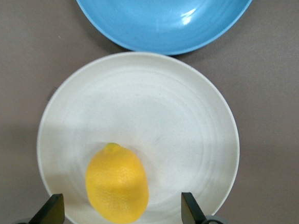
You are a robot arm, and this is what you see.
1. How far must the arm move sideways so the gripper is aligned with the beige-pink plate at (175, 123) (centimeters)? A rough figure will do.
right by 6 cm
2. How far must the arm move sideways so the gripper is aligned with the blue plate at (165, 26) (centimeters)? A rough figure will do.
right by 4 cm
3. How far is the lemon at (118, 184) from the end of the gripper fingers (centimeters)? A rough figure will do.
around 2 cm
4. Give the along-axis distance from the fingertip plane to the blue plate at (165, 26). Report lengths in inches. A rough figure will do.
around 3 in
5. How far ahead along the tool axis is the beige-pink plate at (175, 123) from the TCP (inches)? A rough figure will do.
around 3 in
